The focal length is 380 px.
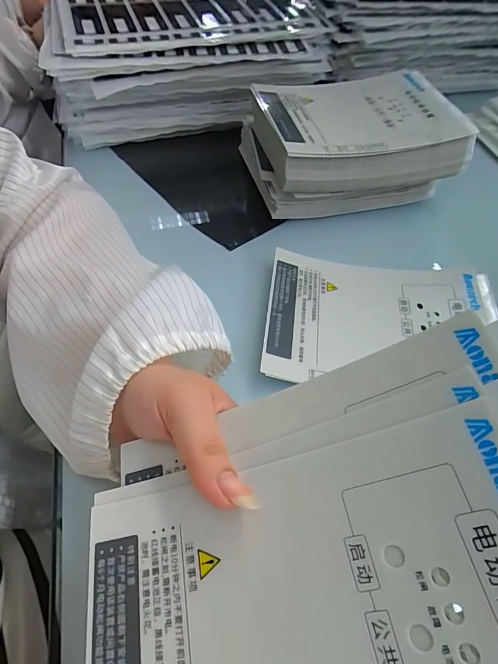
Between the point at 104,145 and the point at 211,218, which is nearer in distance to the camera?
the point at 104,145

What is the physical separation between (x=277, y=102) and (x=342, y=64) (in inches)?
5.58

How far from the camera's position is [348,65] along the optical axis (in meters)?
0.468

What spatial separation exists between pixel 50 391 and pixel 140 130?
341 millimetres

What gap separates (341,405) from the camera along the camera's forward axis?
0.534 ft

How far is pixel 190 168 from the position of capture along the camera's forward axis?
48.9cm

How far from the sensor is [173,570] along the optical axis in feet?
0.524

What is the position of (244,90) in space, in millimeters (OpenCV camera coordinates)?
(-5, -272, 422)

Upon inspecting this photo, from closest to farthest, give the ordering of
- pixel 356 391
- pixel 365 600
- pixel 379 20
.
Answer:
pixel 365 600 < pixel 356 391 < pixel 379 20

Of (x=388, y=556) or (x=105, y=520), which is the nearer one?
(x=388, y=556)

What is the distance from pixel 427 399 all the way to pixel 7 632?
0.984ft

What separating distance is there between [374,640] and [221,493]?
71mm

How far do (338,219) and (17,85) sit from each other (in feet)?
1.664

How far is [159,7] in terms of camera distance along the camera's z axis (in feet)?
1.433

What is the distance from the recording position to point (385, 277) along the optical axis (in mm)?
338

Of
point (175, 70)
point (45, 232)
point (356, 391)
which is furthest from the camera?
point (175, 70)

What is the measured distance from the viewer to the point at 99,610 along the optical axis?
15.7 cm

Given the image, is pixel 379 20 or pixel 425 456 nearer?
pixel 425 456

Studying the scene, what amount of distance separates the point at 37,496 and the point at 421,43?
645 mm

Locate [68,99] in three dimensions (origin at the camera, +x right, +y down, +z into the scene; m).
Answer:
(-0.191, -0.247, 0.397)

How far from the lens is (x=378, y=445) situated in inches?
5.85

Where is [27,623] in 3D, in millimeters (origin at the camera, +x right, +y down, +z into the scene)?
(-151, 197, 254)

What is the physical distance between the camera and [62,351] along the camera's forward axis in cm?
23.2
